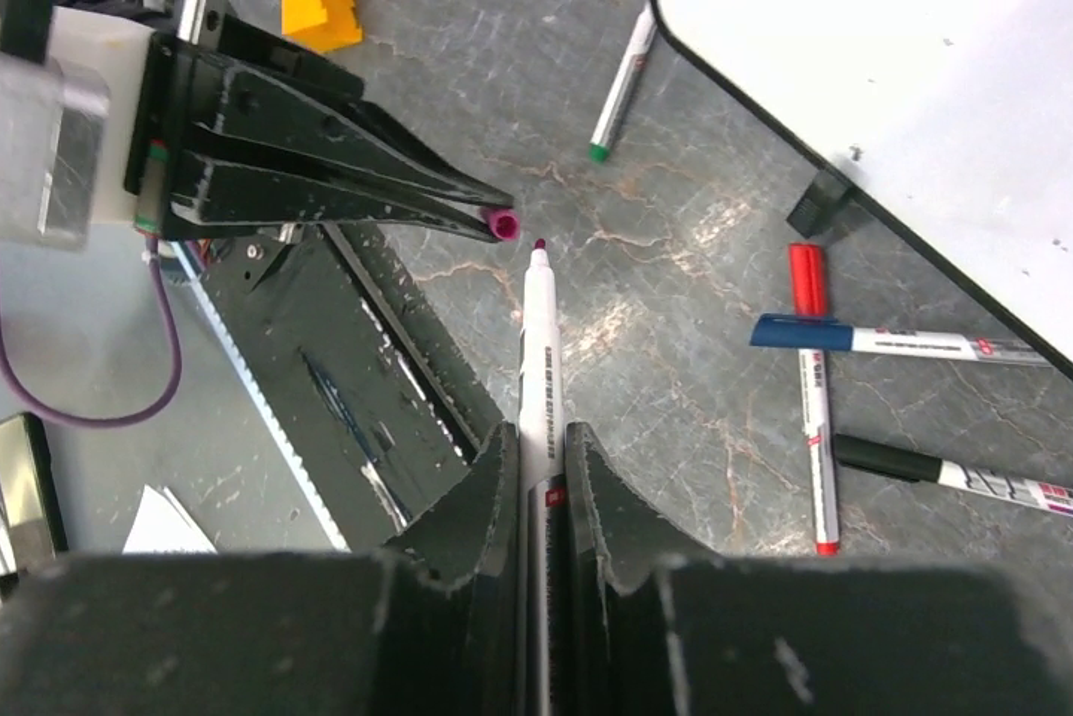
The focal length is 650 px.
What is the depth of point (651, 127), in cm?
32.4
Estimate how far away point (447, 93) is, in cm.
38.2
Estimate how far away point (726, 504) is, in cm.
31.3
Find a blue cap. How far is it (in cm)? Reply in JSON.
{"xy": [781, 331], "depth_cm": 27.7}
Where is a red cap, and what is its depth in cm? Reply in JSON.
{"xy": [804, 252], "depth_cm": 28.1}
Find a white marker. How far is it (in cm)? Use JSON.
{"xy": [540, 424], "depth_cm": 13.4}
